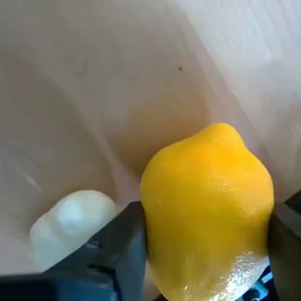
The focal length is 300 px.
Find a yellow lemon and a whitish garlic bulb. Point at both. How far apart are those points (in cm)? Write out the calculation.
Yellow lemon: pixel (208, 231), depth ≈ 9.2 cm
Whitish garlic bulb: pixel (75, 226), depth ≈ 10.5 cm
Difference in the image plane ≈ 4.6 cm
Depth difference = 10.5 − 9.2 = 1.3 cm
Straight-line distance = √(difference in the image plane² + depth difference²) = √(4.6² + 1.3²) = 4.8 cm
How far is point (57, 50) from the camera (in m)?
0.088
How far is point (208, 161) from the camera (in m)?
0.094
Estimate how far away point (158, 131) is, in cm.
11.2
